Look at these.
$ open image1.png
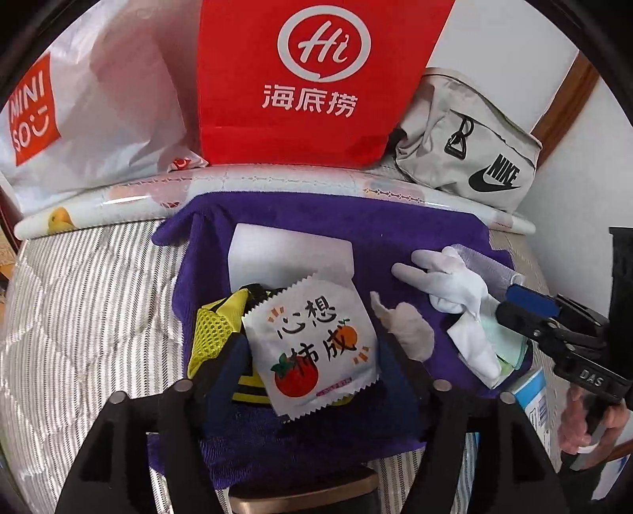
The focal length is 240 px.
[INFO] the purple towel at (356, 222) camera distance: 228 millimetres
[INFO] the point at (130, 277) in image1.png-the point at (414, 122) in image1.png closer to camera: the point at (130, 277) in image1.png
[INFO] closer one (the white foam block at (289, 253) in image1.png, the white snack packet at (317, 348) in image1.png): the white snack packet
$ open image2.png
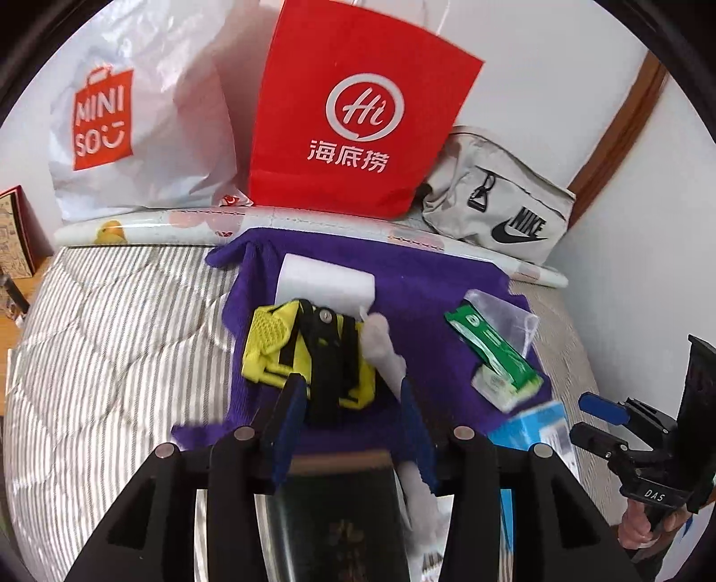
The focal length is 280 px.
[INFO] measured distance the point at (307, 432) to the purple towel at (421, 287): 222 millimetres
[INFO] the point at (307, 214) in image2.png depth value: 289 millimetres
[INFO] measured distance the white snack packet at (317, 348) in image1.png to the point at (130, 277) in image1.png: 173 millimetres
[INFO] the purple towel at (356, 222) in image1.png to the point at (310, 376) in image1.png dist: 162 millimetres
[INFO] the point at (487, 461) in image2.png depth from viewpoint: 62 millimetres
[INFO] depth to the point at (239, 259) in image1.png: 143 millimetres
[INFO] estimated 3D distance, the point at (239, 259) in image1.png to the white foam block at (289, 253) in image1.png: 31 millimetres
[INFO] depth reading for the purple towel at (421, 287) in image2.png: 329 millimetres
